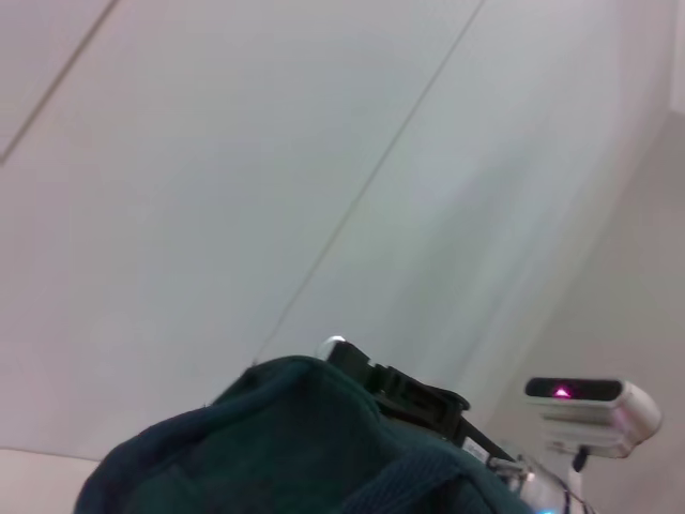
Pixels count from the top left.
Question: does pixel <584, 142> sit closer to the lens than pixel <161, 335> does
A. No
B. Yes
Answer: A. No

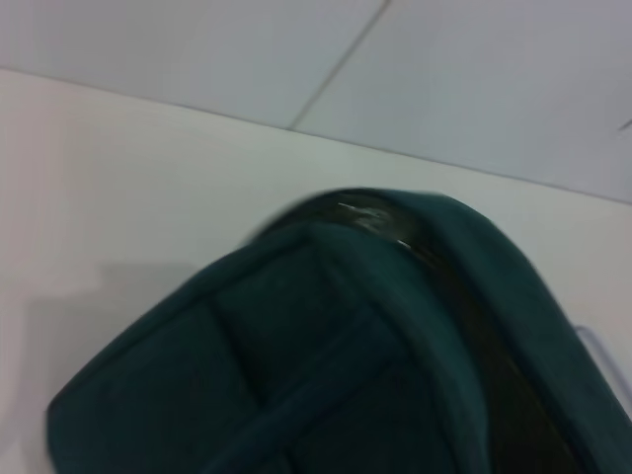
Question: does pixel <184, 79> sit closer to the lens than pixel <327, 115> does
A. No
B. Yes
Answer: B. Yes

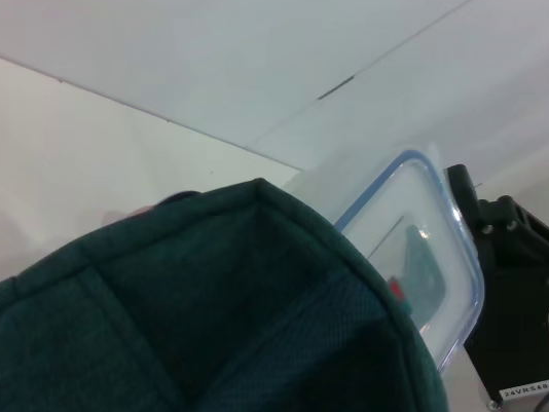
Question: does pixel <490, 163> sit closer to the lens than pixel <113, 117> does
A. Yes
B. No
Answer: B. No

